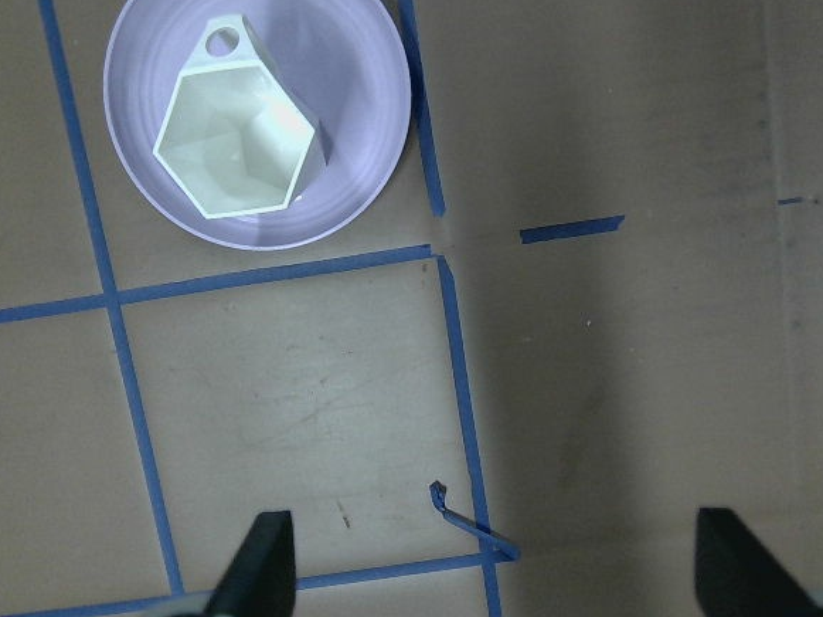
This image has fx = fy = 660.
1. Using the camera on my hand, how far up or down is the handle near (224, 39) from where I point?
That's 170 mm up, gripper frame.
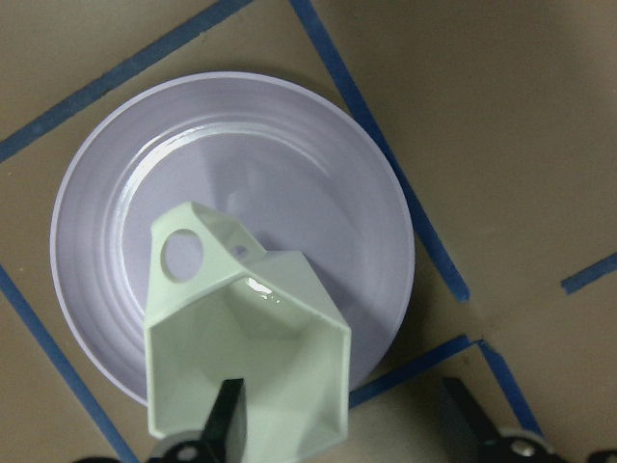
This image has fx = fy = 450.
2. Using the camera on my hand, how far up or down is the lavender plate near (290, 174) from where I point?
That's 81 mm up, gripper frame.
